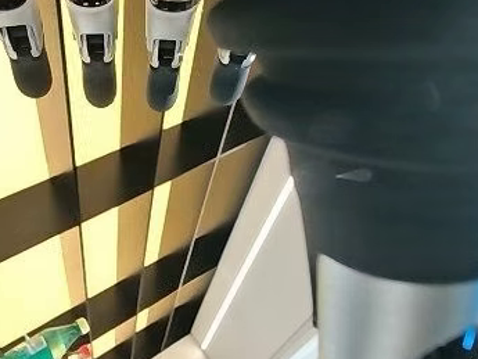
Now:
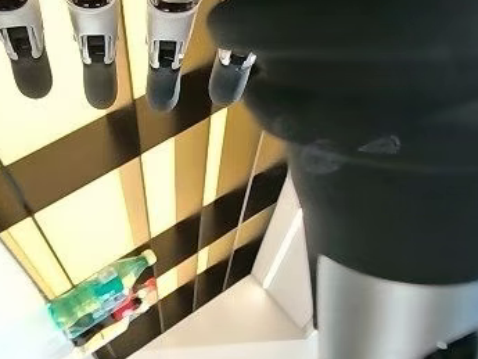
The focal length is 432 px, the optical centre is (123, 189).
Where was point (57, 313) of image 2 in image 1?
out of view
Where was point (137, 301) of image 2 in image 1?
out of view
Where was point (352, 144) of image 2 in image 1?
on the gripper
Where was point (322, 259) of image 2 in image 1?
on the gripper
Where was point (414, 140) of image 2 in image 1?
on the gripper
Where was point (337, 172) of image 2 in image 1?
on the gripper
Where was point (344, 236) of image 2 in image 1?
on the gripper
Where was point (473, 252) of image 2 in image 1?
on the gripper
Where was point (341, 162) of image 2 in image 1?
on the gripper
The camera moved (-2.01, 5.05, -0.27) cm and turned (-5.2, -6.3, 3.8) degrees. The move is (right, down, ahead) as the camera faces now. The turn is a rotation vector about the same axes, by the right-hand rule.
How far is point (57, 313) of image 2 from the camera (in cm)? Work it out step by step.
In image 1: out of view, so can't triangulate
Depth ≈ 81.8 cm
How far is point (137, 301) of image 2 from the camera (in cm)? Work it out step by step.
In image 1: out of view, so can't triangulate
Depth ≈ 94.7 cm
